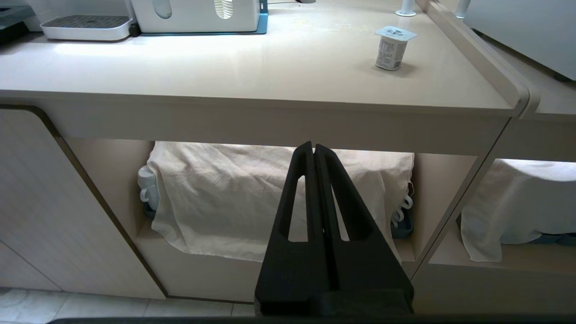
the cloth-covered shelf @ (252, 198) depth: 822 millimetres
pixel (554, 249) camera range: 842 millimetres
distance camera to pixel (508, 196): 758 millimetres
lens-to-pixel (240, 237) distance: 856 millimetres
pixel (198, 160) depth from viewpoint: 835 millimetres
